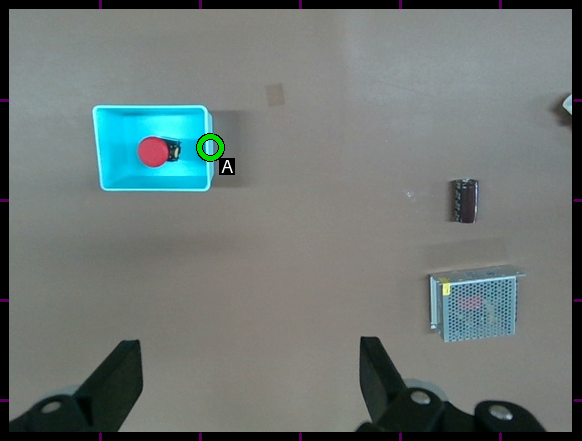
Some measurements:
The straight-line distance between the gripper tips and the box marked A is 15.0 in.
